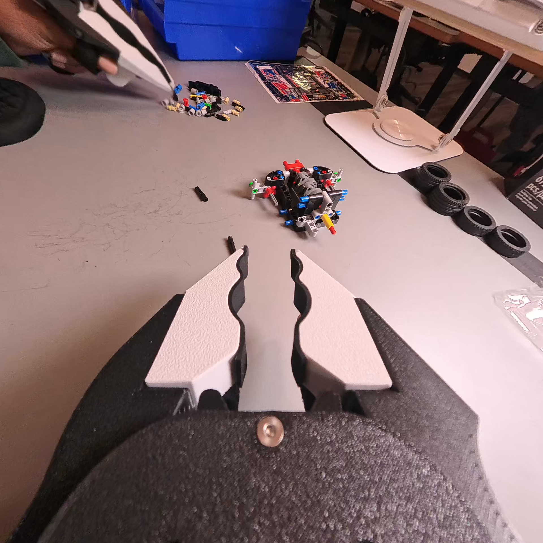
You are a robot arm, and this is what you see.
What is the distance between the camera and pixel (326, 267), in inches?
9.1

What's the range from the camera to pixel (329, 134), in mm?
373

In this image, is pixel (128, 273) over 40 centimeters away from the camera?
No

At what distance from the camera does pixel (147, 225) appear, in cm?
22.3

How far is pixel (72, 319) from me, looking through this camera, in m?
0.169

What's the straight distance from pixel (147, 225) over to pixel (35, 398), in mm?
151

